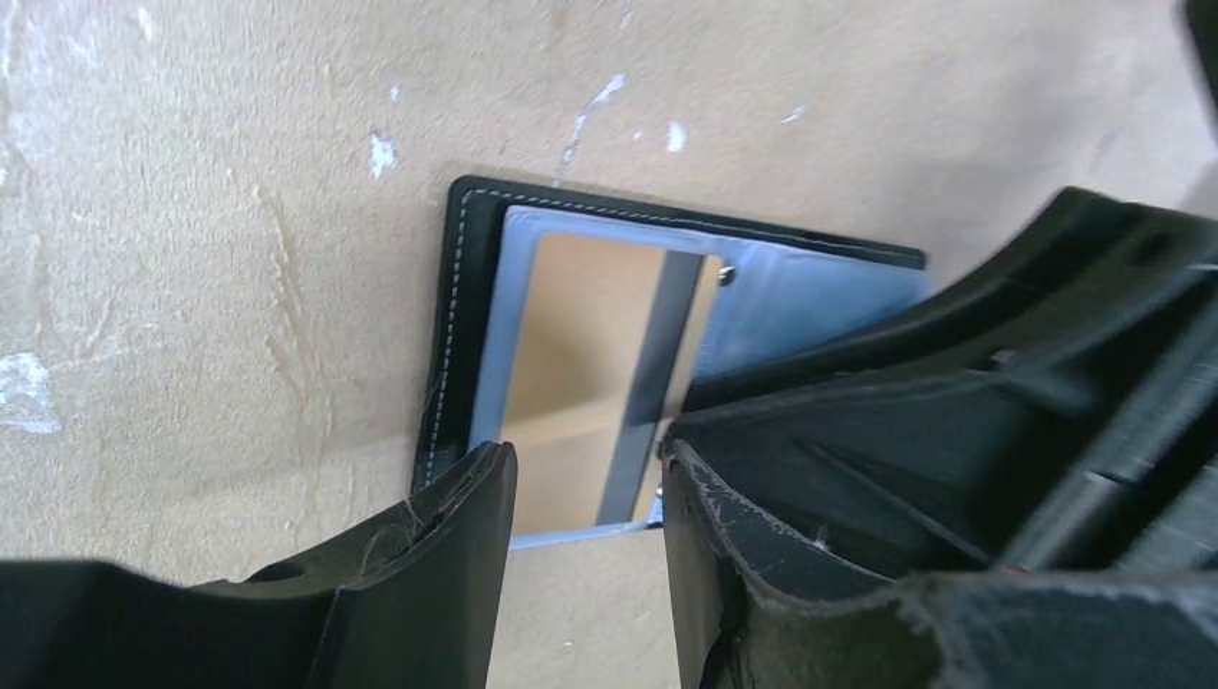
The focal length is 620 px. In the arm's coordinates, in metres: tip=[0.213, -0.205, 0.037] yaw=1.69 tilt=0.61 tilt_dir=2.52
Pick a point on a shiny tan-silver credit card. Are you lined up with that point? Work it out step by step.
Shiny tan-silver credit card: pixel (582, 366)
Spot straight below the gripper: (554, 414)
Gap right in the image ≈ 0.009 m
Gap up in the image ≈ 0.013 m
Image right, in the arm's axes = (cos(yaw), sin(yaw)) = (cos(1.69), sin(1.69)) = (-0.119, 0.993)
Image up, in the arm's axes = (-sin(yaw), cos(yaw)) = (-0.993, -0.119)
Move = gap right × image right + gap up × image up = 0.009 × (-0.119, 0.993) + 0.013 × (-0.993, -0.119) = (-0.014, 0.007) m
New position = tip + move = (0.213, -0.205) + (-0.014, 0.007) = (0.199, -0.198) m
Distance to move = √((-0.014)² + 0.007²) = 0.016 m
Lined up (within 0.02 m)? 0.016 < 0.02, so yes
